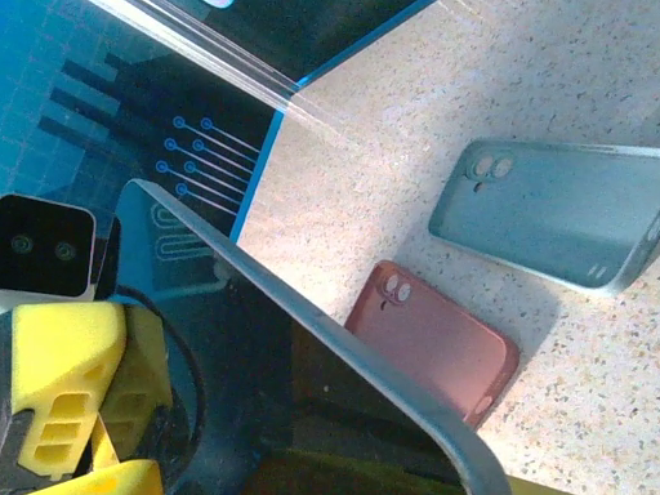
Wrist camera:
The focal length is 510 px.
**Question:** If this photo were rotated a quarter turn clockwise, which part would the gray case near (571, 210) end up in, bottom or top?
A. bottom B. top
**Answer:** A

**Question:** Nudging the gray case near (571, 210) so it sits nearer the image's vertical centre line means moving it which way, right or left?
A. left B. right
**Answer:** A

